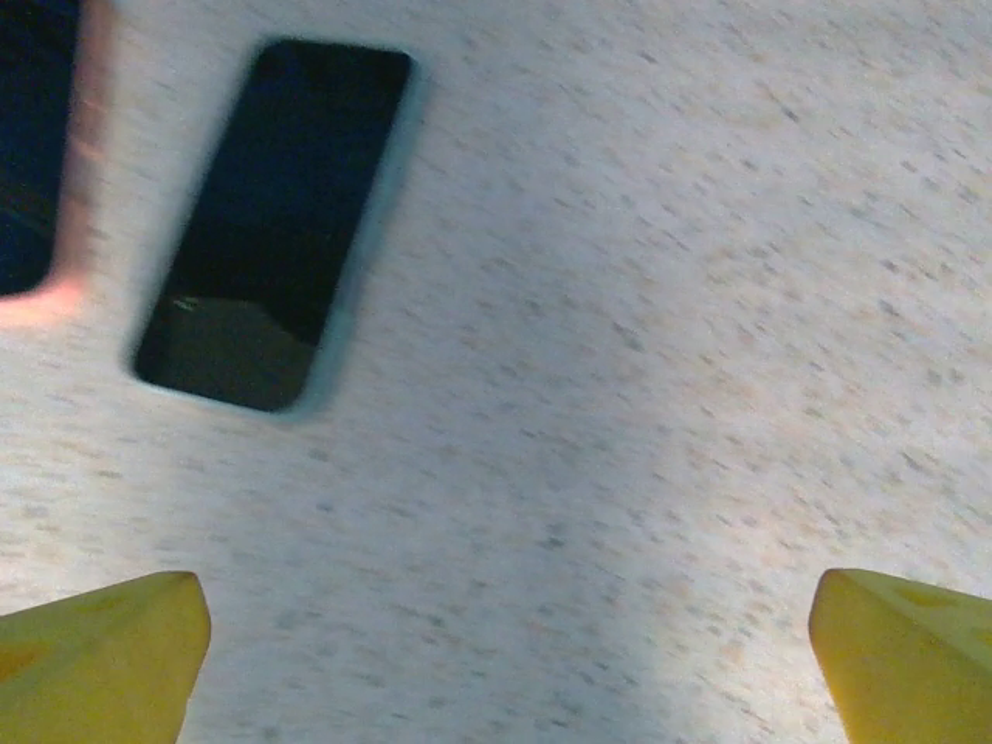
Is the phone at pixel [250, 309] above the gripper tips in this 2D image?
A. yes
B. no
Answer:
A.
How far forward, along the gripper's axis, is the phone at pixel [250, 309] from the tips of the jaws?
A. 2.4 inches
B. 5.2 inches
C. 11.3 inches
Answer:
B.
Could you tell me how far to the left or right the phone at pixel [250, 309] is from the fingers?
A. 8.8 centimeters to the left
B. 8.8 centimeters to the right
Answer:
A.
